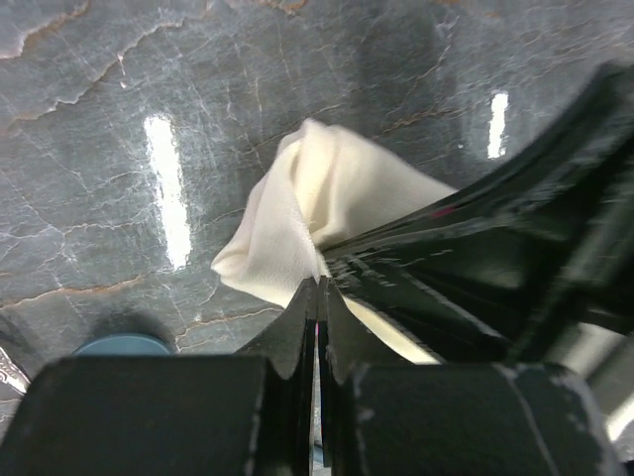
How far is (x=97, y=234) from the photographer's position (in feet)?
0.533

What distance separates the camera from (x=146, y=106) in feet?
0.492

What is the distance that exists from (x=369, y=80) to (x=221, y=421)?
0.157m

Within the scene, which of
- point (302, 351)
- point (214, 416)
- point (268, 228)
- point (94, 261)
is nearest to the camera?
point (214, 416)

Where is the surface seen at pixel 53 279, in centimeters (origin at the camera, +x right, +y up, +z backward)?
(-11.6, -1.7, -16.5)

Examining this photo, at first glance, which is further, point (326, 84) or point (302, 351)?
point (326, 84)

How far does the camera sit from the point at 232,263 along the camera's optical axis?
15.7cm

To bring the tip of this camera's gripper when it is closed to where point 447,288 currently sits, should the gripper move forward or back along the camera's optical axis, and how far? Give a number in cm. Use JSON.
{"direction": "back", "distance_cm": 1.8}

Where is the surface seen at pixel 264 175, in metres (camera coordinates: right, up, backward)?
(-0.025, 0.028, -0.167)

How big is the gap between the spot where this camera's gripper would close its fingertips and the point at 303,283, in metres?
0.011

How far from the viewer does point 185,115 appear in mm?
154

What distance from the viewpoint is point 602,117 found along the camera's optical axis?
8.9 centimetres

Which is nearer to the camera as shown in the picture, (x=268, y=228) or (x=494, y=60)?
(x=268, y=228)

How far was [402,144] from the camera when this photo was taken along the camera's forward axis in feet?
0.569

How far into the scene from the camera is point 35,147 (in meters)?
0.148

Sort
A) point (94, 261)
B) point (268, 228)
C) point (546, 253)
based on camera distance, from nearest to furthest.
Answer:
point (546, 253), point (268, 228), point (94, 261)

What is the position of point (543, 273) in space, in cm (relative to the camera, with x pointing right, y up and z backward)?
(6.3, -0.9, -10.9)

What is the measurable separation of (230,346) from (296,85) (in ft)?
0.410

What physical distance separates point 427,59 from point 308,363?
141 millimetres

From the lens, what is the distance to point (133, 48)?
14.3 centimetres

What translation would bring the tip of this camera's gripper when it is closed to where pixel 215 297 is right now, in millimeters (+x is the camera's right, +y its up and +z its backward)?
(-48, -8, -32)

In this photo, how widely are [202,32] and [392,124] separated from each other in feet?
0.277

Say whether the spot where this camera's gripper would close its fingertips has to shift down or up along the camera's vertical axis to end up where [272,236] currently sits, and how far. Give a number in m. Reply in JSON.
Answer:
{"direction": "up", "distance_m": 0.020}

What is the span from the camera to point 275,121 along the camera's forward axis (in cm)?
16.1

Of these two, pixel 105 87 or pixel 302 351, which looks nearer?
pixel 302 351

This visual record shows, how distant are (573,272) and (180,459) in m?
0.107

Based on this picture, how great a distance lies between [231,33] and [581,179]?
5.07 inches
